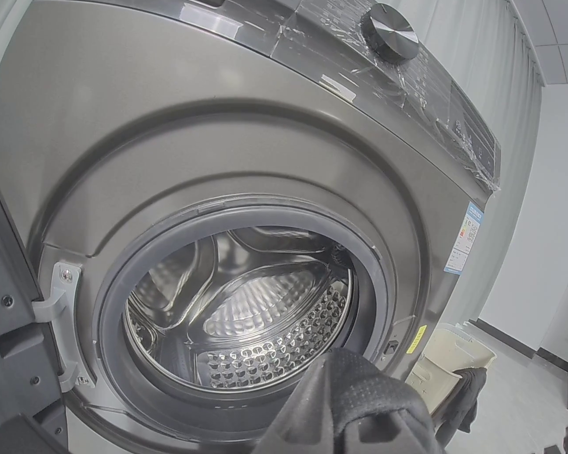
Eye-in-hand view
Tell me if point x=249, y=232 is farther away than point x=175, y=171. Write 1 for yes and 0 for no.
1
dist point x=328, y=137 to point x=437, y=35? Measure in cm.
123.0cm
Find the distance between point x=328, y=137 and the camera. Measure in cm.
18.5cm
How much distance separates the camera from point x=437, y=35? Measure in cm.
74.3cm
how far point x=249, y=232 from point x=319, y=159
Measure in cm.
31.7cm
